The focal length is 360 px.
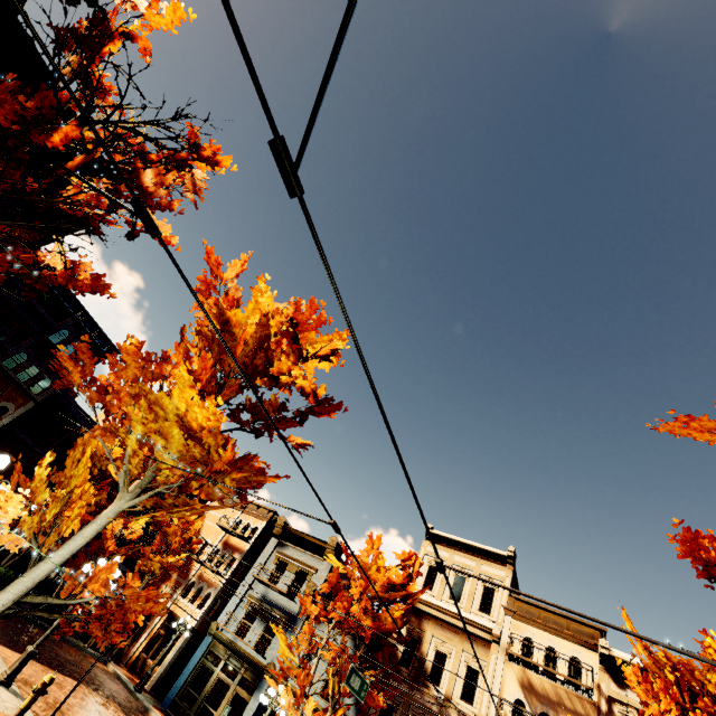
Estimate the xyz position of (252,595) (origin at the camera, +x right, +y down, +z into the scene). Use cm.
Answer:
(-687, 1544, 2325)

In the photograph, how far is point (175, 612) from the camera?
2441cm

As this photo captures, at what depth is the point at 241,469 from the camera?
7914 mm

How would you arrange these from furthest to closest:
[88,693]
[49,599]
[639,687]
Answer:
1. [88,693]
2. [639,687]
3. [49,599]

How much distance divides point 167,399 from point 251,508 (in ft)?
87.9

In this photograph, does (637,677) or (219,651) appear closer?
(637,677)

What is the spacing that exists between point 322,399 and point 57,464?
25771 mm

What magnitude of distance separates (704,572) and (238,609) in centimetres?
2551

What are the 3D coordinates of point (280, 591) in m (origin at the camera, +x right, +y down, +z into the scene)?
(-4.82, 14.46, 22.19)

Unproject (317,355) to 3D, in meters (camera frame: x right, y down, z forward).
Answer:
(-1.04, -0.07, 9.09)

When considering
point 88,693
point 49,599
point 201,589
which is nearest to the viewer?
point 49,599

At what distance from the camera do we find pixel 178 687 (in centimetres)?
2017

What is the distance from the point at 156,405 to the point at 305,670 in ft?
49.0

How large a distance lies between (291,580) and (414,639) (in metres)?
7.80

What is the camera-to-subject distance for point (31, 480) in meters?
5.77

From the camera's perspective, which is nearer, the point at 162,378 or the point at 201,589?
the point at 162,378

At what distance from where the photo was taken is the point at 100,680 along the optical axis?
17.0 m

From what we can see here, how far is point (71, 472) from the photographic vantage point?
6.81m

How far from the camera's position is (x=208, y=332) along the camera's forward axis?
8047mm

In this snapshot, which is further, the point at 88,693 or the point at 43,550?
the point at 88,693

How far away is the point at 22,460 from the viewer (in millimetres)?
23094

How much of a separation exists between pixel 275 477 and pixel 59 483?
4104 millimetres

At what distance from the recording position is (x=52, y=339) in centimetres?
2233
